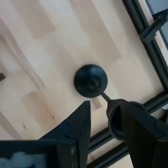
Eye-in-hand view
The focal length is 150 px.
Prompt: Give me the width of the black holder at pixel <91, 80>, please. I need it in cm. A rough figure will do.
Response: 7

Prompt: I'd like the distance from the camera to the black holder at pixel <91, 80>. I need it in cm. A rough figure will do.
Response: 31

